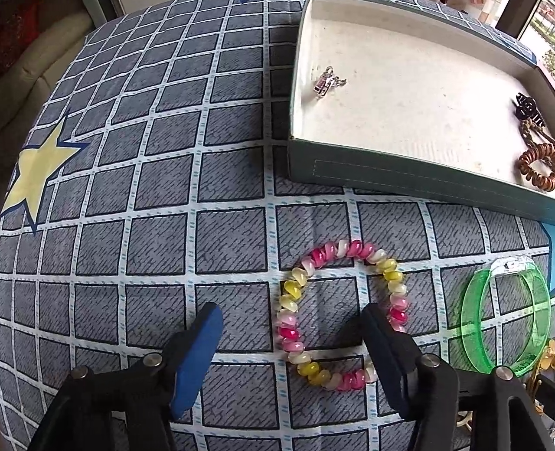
<question>Point column 325, row 98: more than 3 inches from the lens or not?</question>
<answer>Yes.</answer>
<question>what is distance of point column 439, row 167 to the camera
In inches, please. No need to be exact.</question>
<answer>4 inches.</answer>
<question>Would you say point column 350, row 22 or point column 315, row 424 is farther from the camera?</question>
<answer>Point column 350, row 22.</answer>
<question>How much farther away does point column 414, row 62 sit than point column 436, row 411? In inches, please. No need to be exact.</question>
<answer>5 inches.</answer>
<question>Estimate how far from the lens point column 406, row 42 is. In inches, please. No need to be exact.</question>
<answer>8 inches.</answer>
